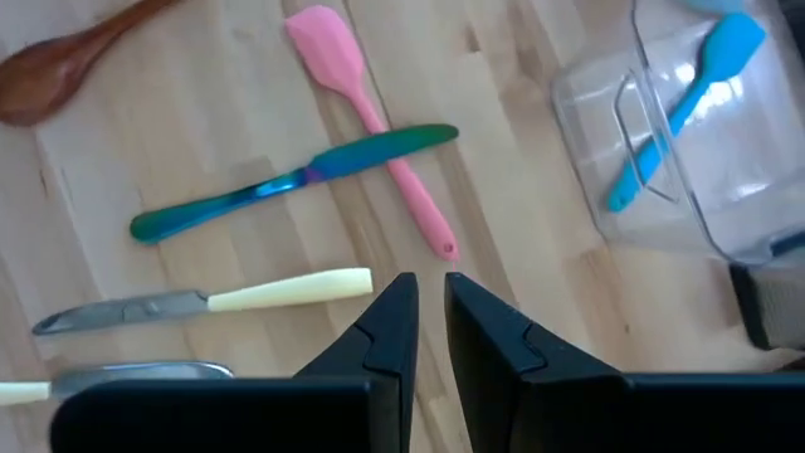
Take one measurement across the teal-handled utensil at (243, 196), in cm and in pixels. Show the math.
True size ≈ 22.7 cm
Opposite edges: (131, 235), (450, 125)
Apparent size = √((450 − 131)² + (235 − 125)²) = 337 px
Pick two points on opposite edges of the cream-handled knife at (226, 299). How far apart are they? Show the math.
True size ≈ 21.6 cm
Opposite edges: (34, 326), (371, 280)
Apparent size = √((371 − 34)² + (326 − 280)²) = 340 px
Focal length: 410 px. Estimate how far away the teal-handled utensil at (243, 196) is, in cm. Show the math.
Distance from the camera = focal length × true size / apparent size = 410 × 22.7 / 337 = 27.6 cm
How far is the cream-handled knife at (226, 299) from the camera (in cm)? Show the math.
Distance from the camera = focal length × true size / apparent size = 410 × 21.6 / 340 = 26.0 cm
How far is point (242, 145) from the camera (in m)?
0.28
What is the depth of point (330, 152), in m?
0.28
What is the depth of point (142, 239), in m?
0.27
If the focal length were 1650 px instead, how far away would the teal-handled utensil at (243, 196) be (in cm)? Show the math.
Distance from the camera = focal length × true size / apparent size = 1650 × 22.7 / 337 = 111.1 cm
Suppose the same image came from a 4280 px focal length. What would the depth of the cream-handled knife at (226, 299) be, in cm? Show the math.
Distance from the camera = focal length × true size / apparent size = 4280 × 21.6 / 340 = 271.9 cm
